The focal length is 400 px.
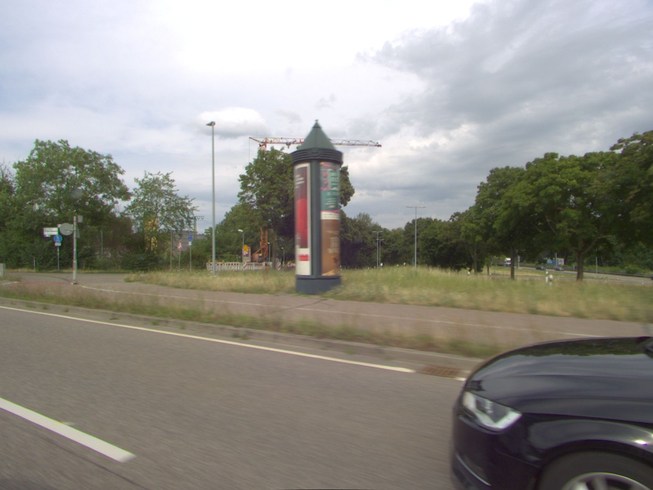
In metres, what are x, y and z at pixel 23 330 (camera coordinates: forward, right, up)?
(7.65, -5.83, -1.59)

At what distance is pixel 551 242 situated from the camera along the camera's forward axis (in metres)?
39.9

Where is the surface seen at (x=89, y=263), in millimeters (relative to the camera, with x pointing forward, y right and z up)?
(35291, -20950, -1632)

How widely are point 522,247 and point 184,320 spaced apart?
4483 centimetres

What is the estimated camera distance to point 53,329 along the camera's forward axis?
787 centimetres

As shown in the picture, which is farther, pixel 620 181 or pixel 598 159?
pixel 598 159

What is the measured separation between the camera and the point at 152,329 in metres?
7.87

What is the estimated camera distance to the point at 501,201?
155 feet

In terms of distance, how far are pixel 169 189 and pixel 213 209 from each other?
1943 centimetres

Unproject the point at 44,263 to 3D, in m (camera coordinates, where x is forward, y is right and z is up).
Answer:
(32.40, -22.92, -1.41)

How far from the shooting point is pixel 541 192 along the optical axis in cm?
3539

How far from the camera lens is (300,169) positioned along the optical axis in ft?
41.9

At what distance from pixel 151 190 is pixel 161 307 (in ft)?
98.7

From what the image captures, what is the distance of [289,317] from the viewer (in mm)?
7404

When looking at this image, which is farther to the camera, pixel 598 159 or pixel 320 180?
pixel 598 159

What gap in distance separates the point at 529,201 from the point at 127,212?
37542 millimetres

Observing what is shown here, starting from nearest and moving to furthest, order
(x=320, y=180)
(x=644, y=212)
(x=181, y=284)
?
1. (x=320, y=180)
2. (x=181, y=284)
3. (x=644, y=212)

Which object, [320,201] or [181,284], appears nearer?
[320,201]

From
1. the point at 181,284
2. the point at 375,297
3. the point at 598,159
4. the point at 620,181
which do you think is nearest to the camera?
the point at 375,297

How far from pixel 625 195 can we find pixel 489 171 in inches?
889

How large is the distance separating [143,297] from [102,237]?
30.3 metres

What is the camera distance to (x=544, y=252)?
49959 mm

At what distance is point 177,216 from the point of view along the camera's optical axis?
38206 millimetres
